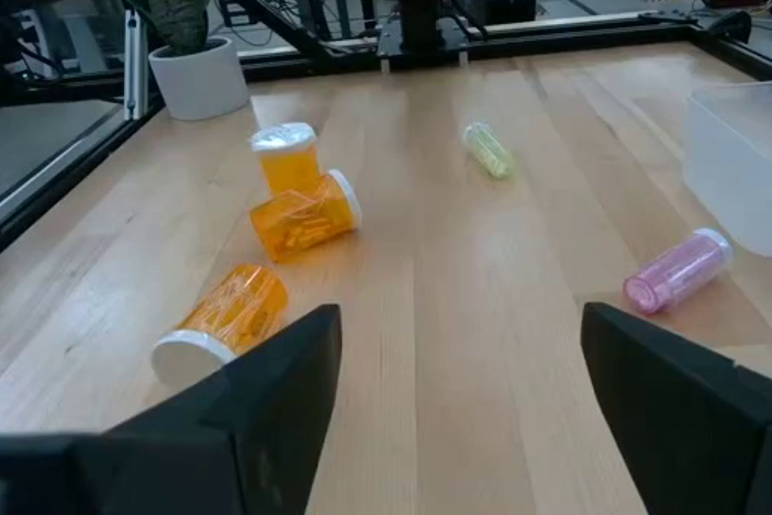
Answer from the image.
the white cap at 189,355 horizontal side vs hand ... Left.
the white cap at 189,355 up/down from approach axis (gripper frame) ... 7.5 cm down.
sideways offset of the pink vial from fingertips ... 13.6 cm to the right.
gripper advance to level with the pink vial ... 15.6 cm.
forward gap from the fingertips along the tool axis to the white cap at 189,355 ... 10.2 cm.
